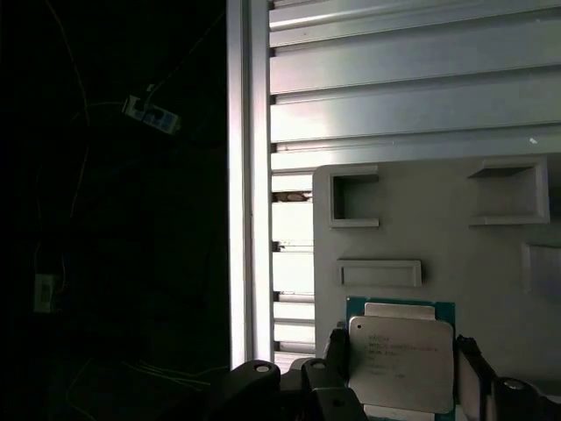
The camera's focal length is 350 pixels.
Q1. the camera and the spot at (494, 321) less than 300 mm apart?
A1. yes

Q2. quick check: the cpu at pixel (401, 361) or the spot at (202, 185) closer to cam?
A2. the cpu at pixel (401, 361)

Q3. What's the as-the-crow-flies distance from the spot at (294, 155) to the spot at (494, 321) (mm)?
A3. 182 mm

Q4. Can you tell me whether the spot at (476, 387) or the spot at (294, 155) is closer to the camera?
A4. the spot at (476, 387)

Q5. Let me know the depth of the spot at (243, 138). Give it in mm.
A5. 279 mm

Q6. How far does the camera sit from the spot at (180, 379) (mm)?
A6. 1125 mm

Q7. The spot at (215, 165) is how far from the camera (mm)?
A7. 1105 mm

